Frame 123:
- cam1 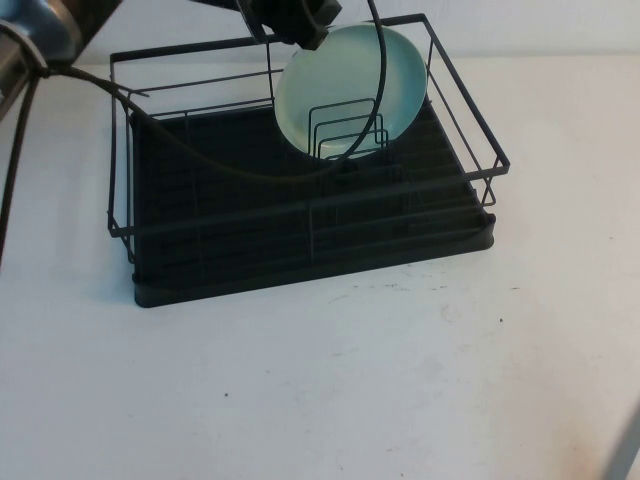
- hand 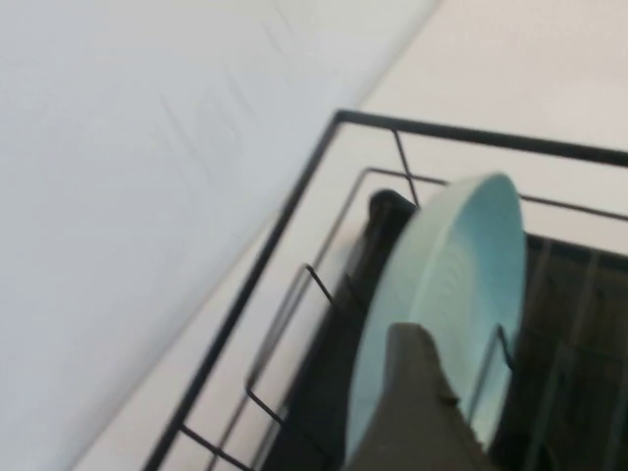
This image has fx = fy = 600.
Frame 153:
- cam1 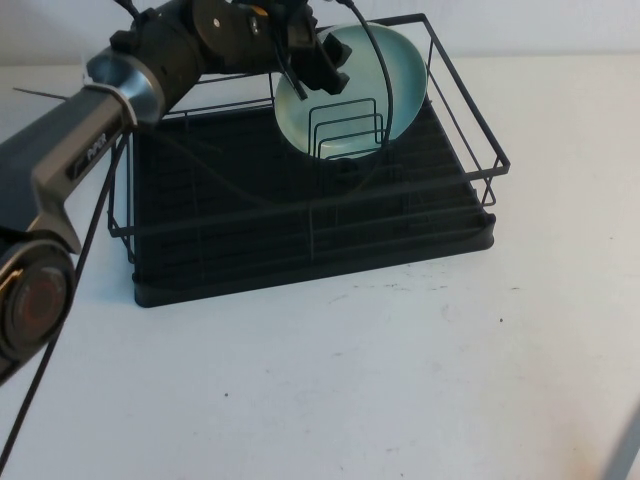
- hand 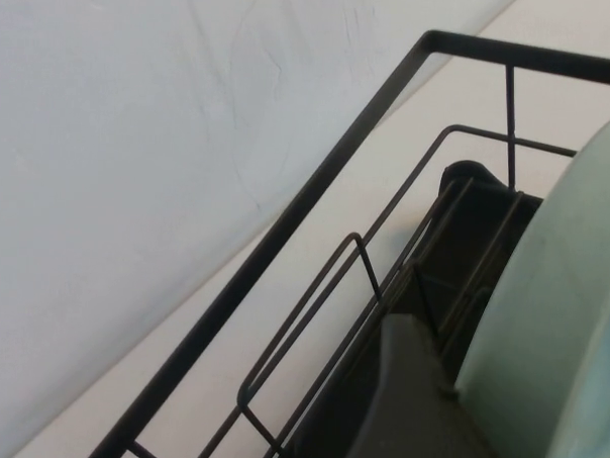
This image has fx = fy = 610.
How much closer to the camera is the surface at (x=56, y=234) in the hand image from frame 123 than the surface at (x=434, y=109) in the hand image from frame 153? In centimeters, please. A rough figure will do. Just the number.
8
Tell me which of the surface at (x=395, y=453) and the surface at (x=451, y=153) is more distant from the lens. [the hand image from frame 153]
surface at (x=451, y=153)
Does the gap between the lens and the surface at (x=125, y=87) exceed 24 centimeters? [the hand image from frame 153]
Yes
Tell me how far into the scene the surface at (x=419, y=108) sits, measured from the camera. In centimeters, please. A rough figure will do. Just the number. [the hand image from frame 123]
58
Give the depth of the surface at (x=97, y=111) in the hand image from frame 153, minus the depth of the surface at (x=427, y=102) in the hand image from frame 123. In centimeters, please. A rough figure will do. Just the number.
-23
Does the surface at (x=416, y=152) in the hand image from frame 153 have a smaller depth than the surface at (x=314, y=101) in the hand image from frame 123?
Yes
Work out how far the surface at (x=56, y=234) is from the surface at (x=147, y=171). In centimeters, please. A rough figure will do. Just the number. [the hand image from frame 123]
8
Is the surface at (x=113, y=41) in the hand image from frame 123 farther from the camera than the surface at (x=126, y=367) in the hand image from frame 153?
No
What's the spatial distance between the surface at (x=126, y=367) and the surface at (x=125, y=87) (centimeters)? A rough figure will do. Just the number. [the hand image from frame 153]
21
